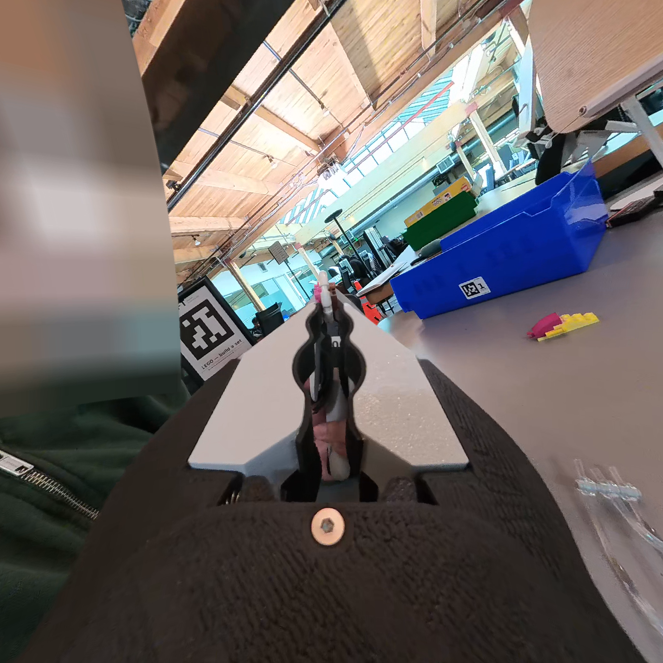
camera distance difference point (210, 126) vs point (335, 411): 3.42 meters
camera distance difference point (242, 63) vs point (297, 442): 1.83 meters
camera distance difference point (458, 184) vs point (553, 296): 0.71 meters
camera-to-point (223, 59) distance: 1.91 meters
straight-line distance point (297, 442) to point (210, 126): 4.74 meters
